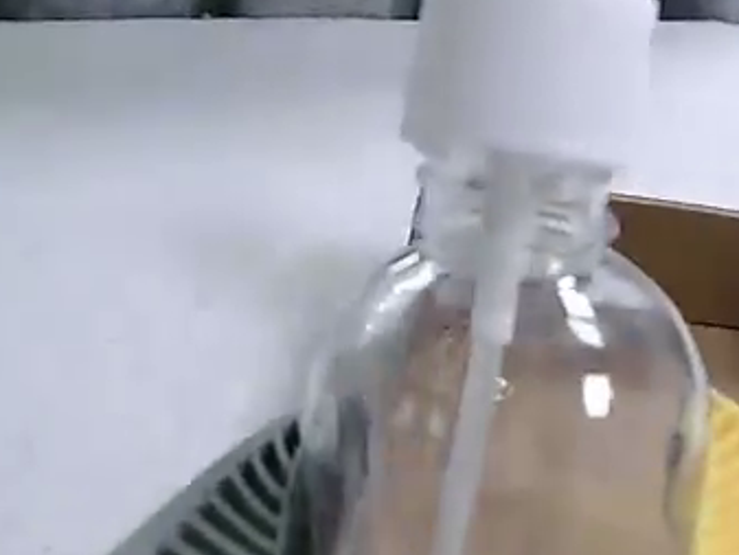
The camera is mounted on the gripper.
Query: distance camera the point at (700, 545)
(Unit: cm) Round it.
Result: 10
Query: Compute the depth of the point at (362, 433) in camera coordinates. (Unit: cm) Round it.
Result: 10
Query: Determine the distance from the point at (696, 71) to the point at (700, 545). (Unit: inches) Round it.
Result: 16
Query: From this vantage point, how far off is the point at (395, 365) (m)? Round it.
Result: 0.10
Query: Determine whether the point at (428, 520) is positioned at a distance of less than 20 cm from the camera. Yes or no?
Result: Yes.
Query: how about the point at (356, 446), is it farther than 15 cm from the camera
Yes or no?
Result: No.
